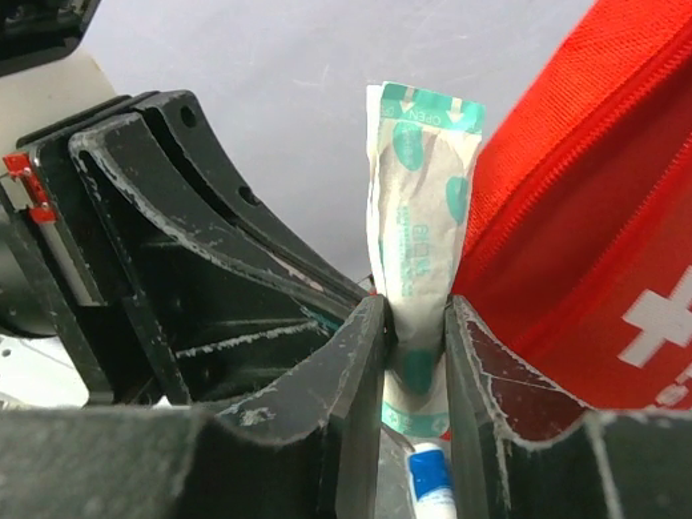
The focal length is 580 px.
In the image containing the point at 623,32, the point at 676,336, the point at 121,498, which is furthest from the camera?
the point at 676,336

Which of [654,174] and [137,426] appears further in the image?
[654,174]

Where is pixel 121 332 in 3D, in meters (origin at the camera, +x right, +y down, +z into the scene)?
(-0.072, 0.023, 0.199)

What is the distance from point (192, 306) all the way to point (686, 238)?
0.153 m

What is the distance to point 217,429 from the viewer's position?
1.56 inches

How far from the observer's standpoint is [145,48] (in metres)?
0.570

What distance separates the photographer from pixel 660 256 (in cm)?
14.6

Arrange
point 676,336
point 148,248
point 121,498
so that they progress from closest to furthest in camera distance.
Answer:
1. point 121,498
2. point 676,336
3. point 148,248

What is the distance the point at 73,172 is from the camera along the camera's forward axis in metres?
0.169

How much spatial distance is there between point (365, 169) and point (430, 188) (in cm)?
55.4

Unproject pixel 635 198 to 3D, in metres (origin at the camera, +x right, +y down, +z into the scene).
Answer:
(0.075, -0.016, 0.141)

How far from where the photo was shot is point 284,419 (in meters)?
0.075

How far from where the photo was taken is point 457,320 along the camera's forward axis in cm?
12.1

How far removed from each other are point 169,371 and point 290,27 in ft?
1.531

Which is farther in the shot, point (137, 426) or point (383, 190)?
point (383, 190)

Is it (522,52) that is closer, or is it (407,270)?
(407,270)

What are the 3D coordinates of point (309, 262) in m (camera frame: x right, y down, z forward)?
(-0.012, 0.001, 0.198)

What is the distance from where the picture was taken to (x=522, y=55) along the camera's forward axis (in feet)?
2.085

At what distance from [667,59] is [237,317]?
5.84 inches

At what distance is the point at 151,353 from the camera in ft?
0.646

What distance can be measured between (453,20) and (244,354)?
51.5 centimetres

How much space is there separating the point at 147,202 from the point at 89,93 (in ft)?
0.161

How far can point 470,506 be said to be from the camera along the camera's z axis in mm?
80
